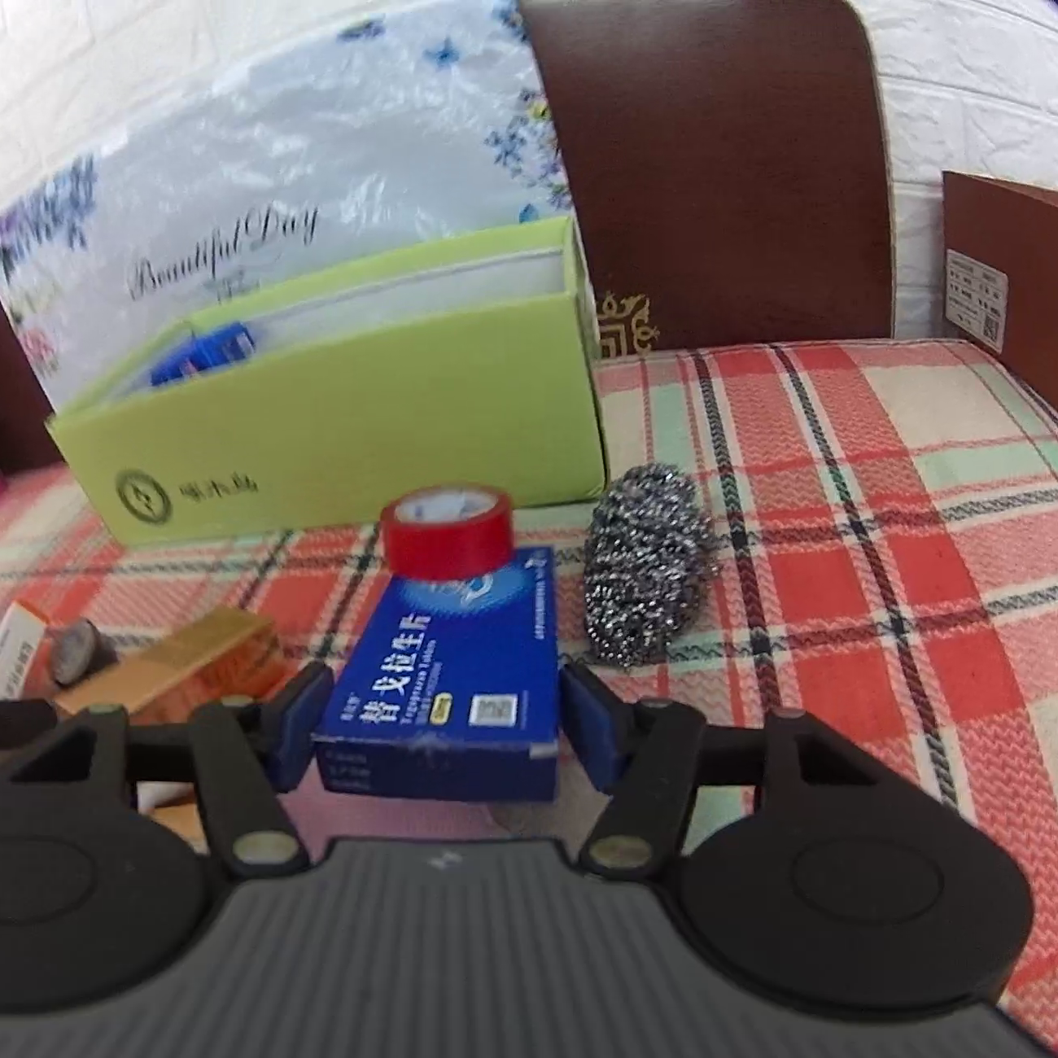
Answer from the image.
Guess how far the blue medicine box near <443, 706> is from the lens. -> The depth is 11.6 cm.
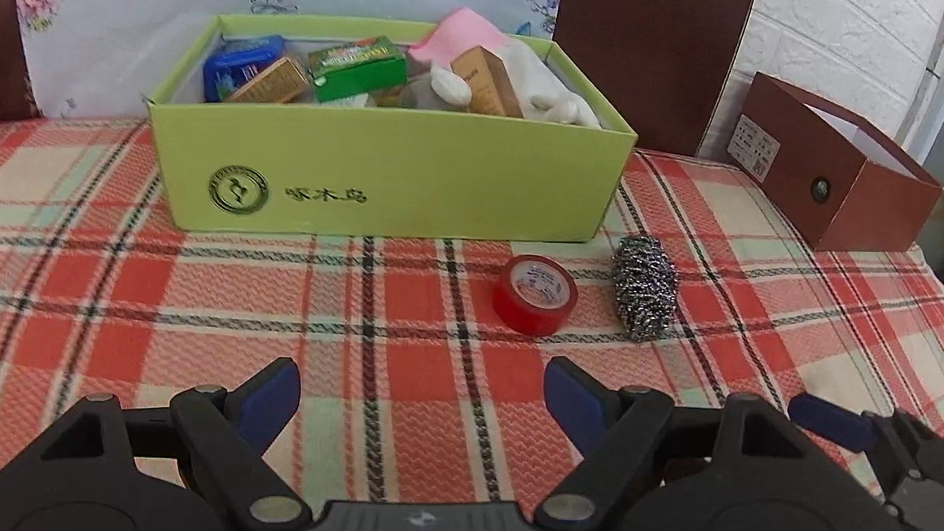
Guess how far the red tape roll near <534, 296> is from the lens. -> The depth is 26.6 cm.
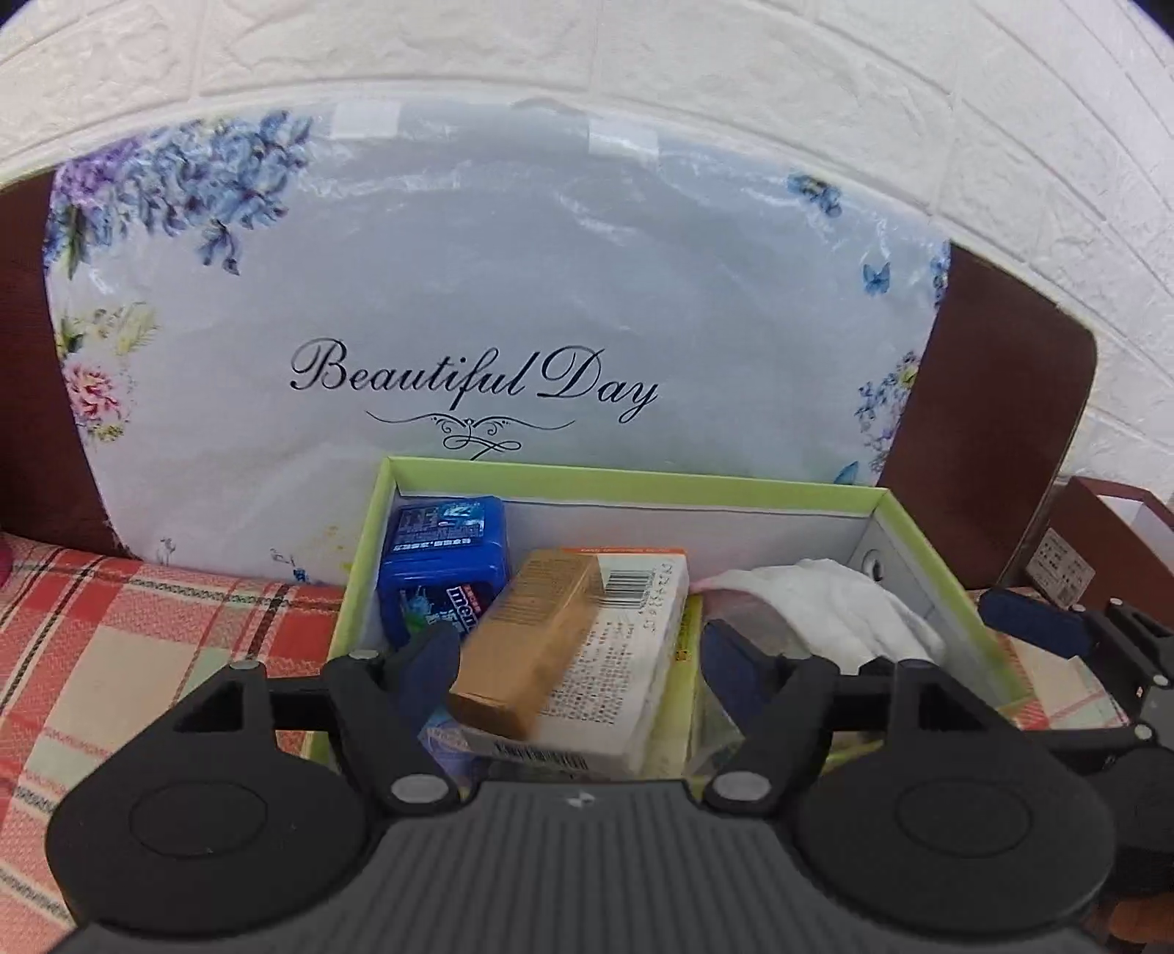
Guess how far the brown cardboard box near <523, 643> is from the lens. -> The depth is 18.9 cm.
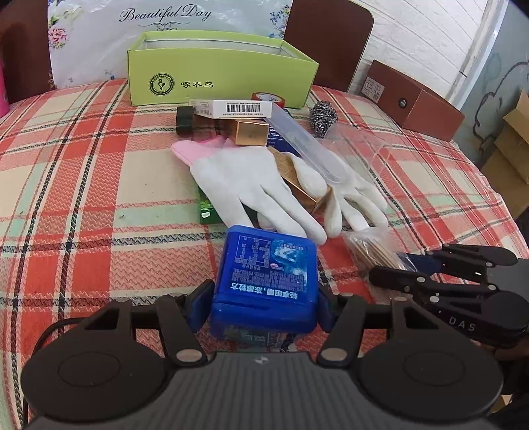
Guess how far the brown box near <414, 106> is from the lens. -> The depth is 42.1 cm.
